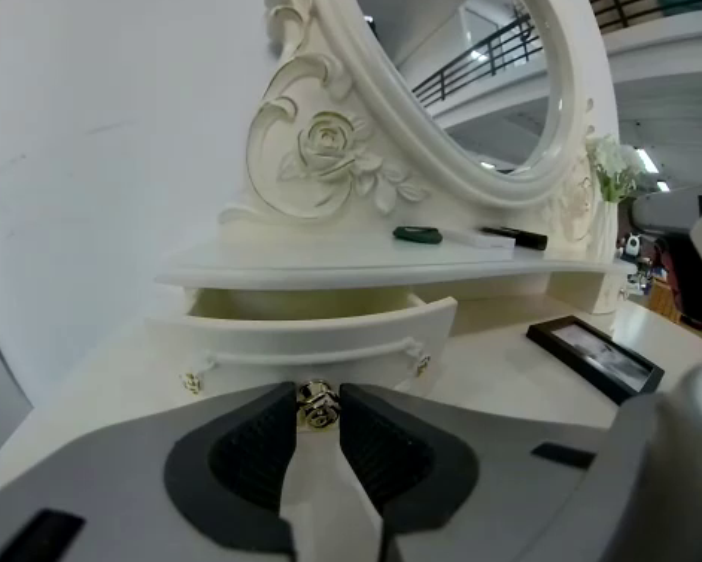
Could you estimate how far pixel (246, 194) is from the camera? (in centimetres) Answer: 20.8 centimetres
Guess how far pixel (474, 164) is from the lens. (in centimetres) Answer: 25.3 centimetres
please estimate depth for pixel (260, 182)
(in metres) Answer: 0.206 metres
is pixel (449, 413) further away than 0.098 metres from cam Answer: no
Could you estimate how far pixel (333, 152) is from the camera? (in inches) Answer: 8.0 inches
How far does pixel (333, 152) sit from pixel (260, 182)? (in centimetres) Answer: 8.0 centimetres
